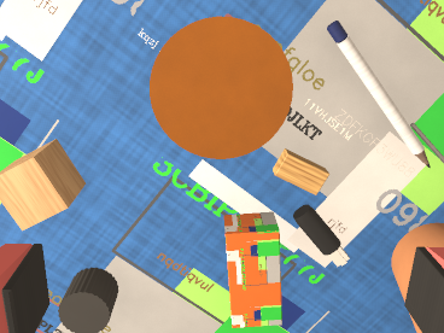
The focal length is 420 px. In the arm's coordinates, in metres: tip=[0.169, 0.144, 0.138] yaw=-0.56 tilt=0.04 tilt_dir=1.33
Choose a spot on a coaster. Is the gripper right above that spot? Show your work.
Coaster: pixel (221, 87)
Where the gripper would land: (215, 102)
Gap right in the image ≈ 0.004 m
Gap up in the image ≈ 0.011 m
Image right, in the arm's axes = (cos(yaw), sin(yaw)) = (cos(-0.56), sin(-0.56)) = (0.847, -0.531)
Image up, in the arm's axes = (-sin(yaw), cos(yaw)) = (0.531, 0.847)
Move = gap right × image right + gap up × image up = 0.004 × (0.847, -0.531) + 0.011 × (0.531, 0.847) = (0.009, 0.007) m
Target = tip + move = (0.169, 0.144) + (0.009, 0.007) = (0.178, 0.151) m
Length of the move = √(0.009² + 0.007²) = 0.011 m
Lined up (within 0.02 m)? 0.011 < 0.02, so yes
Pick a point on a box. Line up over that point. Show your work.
Box: pixel (253, 269)
Where the gripper would land: (215, 102)
Gap right in the image ≈ 0.031 m
Gap up in the image ≈ -0.117 m
Image right, in the arm's axes = (cos(yaw), sin(yaw)) = (cos(-0.56), sin(-0.56)) = (0.847, -0.531)
Image up, in the arm's axes = (-sin(yaw), cos(yaw)) = (0.531, 0.847)
Move = gap right × image right + gap up × image up = 0.031 × (0.847, -0.531) + (-0.117) × (0.531, 0.847) = (-0.036, -0.116) m
Target = tip + move = (0.169, 0.144) + (-0.036, -0.116) = (0.133, 0.028) m
Length of the move = √((-0.036)² + (-0.116)²) = 0.121 m
Lined up already (within 0.02 m)? 0.121 ≥ 0.02, so no
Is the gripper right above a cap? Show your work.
Cap: pixel (88, 302)
Where the gripper would land: (215, 102)
Gap right in the image ≈ -0.090 m
Gap up in the image ≈ -0.146 m
Image right, in the arm's axes = (cos(yaw), sin(yaw)) = (cos(-0.56), sin(-0.56)) = (0.847, -0.531)
Image up, in the arm's axes = (-sin(yaw), cos(yaw)) = (0.531, 0.847)
Move = gap right × image right + gap up × image up = -0.090 × (0.847, -0.531) + (-0.146) × (0.531, 0.847) = (-0.154, -0.076) m
Target = tip + move = (0.169, 0.144) + (-0.154, -0.076) = (0.015, 0.068) m
Length of the move = √((-0.154)² + (-0.076)²) = 0.172 m
Lined up (within 0.02 m)? 0.172 ≥ 0.02, so no
